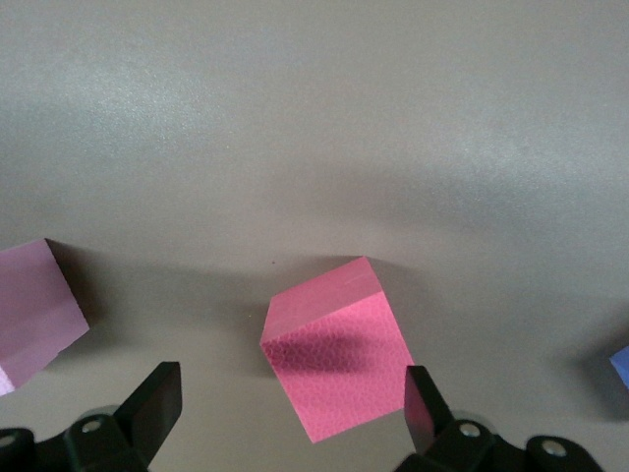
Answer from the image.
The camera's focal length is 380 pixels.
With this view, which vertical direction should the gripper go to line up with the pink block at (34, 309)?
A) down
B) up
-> B
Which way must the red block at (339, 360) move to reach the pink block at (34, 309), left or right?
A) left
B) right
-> A
